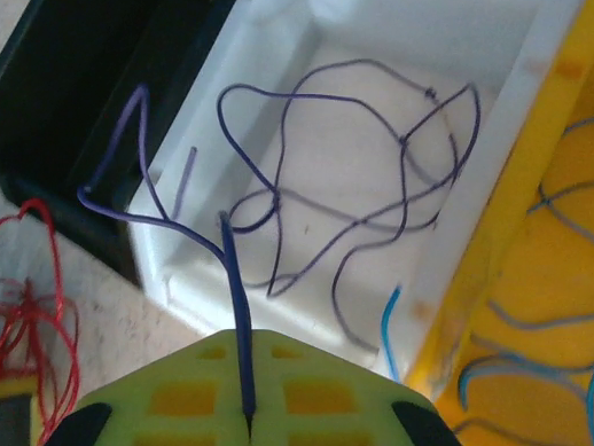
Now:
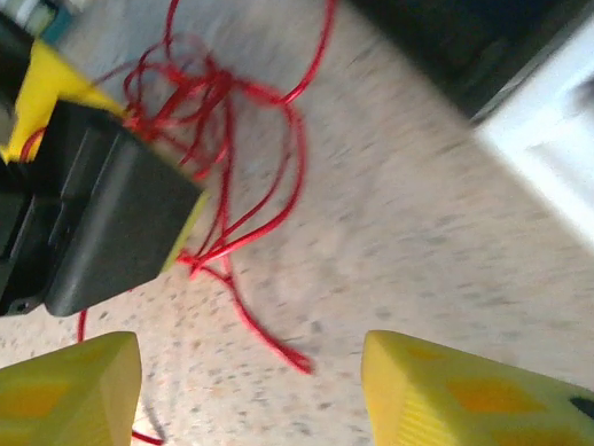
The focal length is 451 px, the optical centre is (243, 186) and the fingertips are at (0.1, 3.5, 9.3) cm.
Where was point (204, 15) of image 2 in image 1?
[11, 254]
